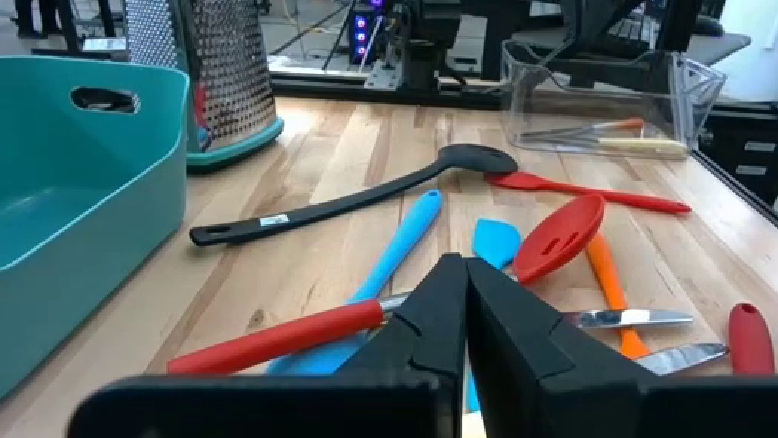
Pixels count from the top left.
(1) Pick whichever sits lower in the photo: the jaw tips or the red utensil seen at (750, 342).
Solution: In the photo, the red utensil seen at (750, 342) appears lower than the jaw tips.
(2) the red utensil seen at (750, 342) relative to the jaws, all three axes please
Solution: 19.6cm right, 13.4cm down and 15.1cm forward in the hand's frame.
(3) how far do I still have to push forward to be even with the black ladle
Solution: Still 39.8cm.
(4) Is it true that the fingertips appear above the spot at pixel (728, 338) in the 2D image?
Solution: Yes.
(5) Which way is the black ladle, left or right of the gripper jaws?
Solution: The black ladle? right.
